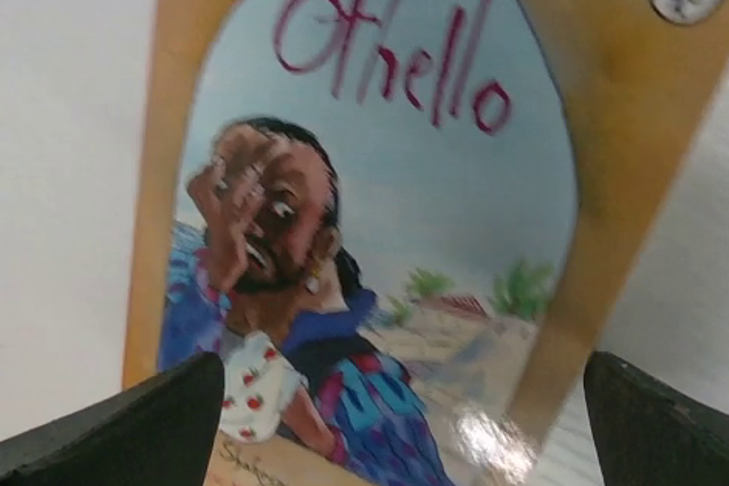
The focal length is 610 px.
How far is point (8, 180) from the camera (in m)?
0.185
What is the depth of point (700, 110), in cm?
12.1
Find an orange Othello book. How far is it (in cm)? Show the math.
Location: (423, 115)
Edges: (155, 38), (626, 269)
Apparent size = √((626 − 155)² + (269 − 38)²) = 525 px
True size ≈ 12.9 cm
Distance = focal length × true size ÷ apparent size = 610 × 12.9 ÷ 525 = 15.0 cm
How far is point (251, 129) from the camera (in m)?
0.153
